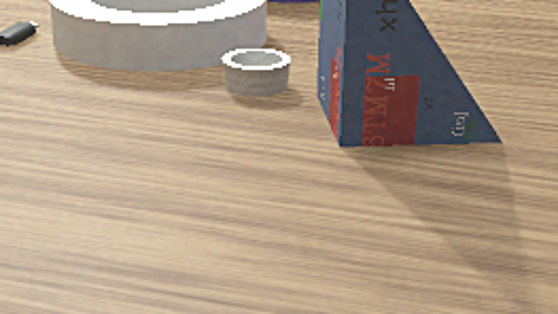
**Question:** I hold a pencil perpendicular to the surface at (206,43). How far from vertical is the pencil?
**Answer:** approximately 90 degrees

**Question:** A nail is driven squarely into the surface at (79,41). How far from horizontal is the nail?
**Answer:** approximately 0 degrees

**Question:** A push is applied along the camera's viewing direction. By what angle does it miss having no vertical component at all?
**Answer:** approximately 23 degrees

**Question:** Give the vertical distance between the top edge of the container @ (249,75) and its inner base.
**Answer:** approximately 1 centimeter

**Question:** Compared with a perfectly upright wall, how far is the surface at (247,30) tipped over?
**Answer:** approximately 0 degrees

